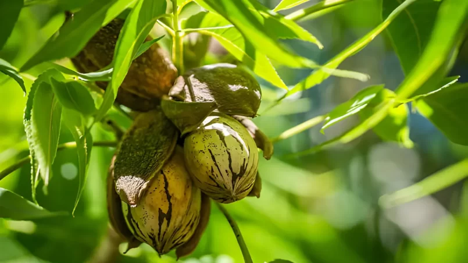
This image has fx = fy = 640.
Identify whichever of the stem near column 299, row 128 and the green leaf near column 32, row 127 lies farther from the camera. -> the stem
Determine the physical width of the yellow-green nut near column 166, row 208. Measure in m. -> 0.027 m
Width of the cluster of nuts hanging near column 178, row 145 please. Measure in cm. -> 5.2 cm
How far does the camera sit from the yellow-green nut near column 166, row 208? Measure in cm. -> 21.3 cm
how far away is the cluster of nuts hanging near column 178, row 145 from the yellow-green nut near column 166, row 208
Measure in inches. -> 1.1 in
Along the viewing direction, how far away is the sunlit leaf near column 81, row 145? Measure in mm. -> 201 mm
